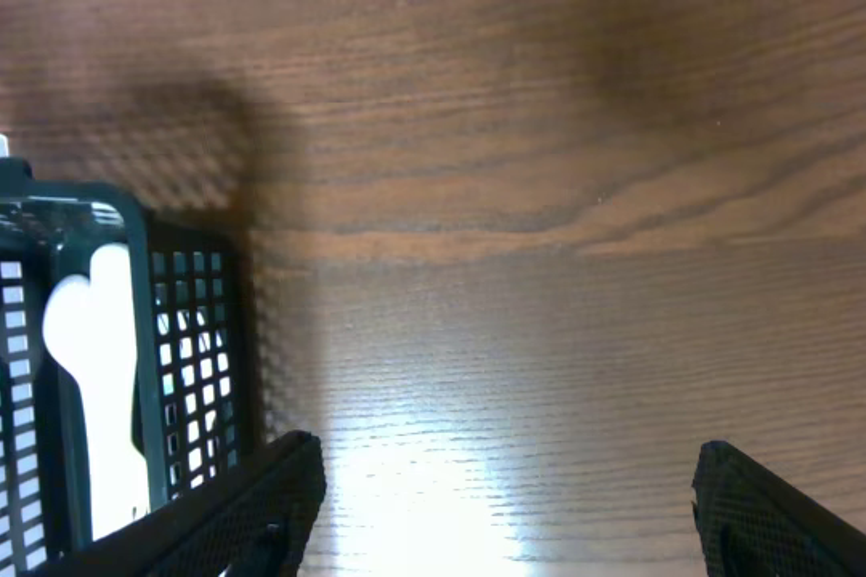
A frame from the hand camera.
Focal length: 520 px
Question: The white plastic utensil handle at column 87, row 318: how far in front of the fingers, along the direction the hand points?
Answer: approx. 16.1 centimeters

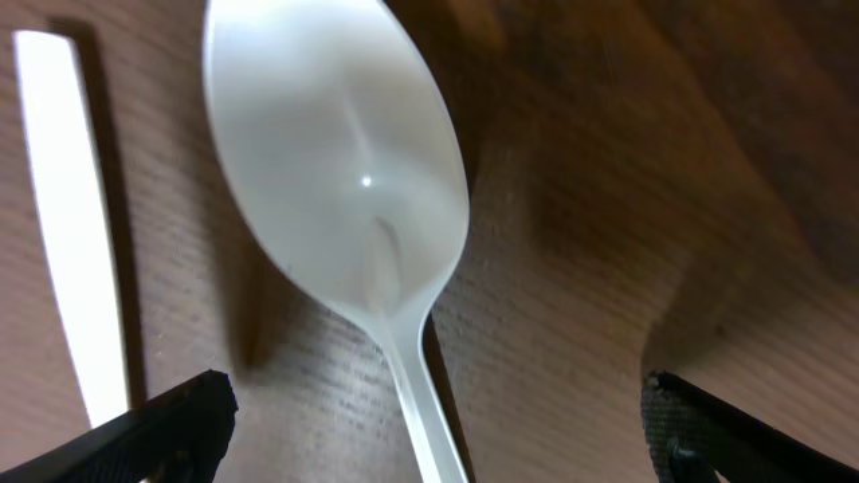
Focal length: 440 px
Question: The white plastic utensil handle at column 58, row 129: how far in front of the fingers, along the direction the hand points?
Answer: approx. 0.5 centimeters

